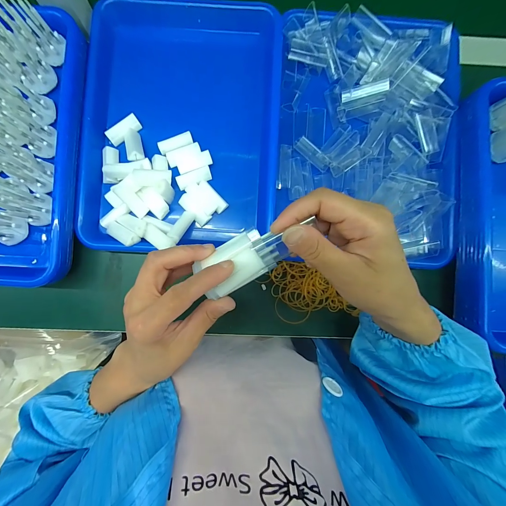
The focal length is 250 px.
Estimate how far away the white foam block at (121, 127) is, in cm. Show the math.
Endpoints: (109, 141), (138, 120)
True size ≈ 4.8 cm
Size in the image = √((138 - 109)² + (141 - 120)²) = 36 px
Depth = focal length · true size / size in the image = 250 · 4.8 / 36 = 33.3 cm
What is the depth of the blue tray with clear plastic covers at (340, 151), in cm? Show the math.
Endpoints: (413, 19), (413, 268)
True size ≈ 32.8 cm
Size in the image = 268 - 19 = 249 px
Depth = focal length · true size / size in the image = 250 · 32.8 / 249 = 32.9 cm
